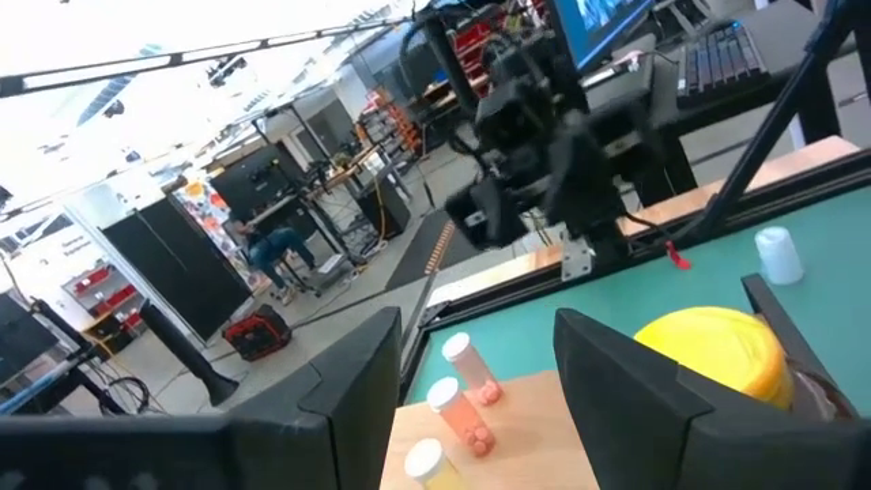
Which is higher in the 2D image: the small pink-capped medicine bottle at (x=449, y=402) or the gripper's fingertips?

The gripper's fingertips.

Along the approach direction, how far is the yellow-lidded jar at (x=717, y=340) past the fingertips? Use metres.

About 0.028 m.

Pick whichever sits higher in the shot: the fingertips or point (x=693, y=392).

The fingertips.

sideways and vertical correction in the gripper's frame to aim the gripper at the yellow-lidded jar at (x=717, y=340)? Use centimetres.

Right 8.1 cm, down 2.2 cm.

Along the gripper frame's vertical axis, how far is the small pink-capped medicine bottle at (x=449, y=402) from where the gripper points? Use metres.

Down 0.156 m.

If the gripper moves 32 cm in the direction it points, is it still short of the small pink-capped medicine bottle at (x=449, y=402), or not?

No.

